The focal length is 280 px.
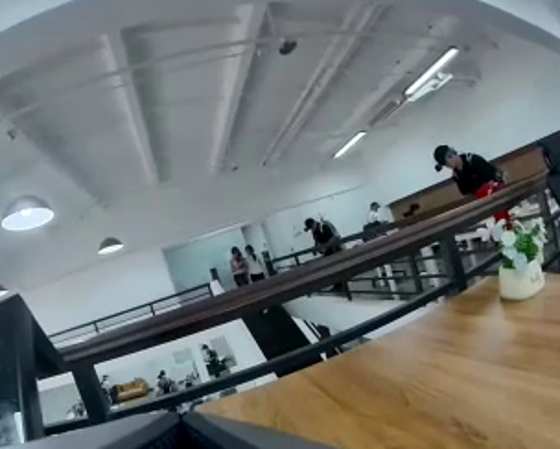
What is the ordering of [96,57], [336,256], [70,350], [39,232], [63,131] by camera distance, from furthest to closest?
[39,232]
[63,131]
[96,57]
[336,256]
[70,350]

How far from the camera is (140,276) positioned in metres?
5.184

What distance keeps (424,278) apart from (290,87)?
136.96 inches

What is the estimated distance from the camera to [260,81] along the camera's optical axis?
4.180 metres

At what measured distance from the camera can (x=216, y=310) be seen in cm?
68.4

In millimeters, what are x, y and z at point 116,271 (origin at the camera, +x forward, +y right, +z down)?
(5041, -3348, 915)

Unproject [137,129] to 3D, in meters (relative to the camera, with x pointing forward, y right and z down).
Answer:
(3.827, -2.055, -1.530)

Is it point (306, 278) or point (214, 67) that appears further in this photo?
point (214, 67)

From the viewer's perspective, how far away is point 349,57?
407.4 centimetres

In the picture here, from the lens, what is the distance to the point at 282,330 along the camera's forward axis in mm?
5482

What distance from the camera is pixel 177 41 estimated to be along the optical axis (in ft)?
9.301

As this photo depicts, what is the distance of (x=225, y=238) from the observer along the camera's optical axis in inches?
239.76

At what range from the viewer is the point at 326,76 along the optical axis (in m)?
4.294

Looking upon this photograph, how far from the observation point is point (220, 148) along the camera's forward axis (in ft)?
17.914

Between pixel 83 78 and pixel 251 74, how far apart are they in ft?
7.458

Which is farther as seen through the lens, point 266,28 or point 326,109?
point 326,109

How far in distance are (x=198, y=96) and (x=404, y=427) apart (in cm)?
446.1

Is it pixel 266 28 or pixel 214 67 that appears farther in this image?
pixel 214 67

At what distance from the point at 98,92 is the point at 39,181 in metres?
1.952

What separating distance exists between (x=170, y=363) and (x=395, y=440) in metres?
6.100

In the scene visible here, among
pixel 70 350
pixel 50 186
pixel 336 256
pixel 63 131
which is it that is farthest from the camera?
pixel 50 186

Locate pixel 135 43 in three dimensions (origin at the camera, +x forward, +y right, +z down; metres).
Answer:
(2.545, -1.379, -2.039)

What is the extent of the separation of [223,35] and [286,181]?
13.008 feet
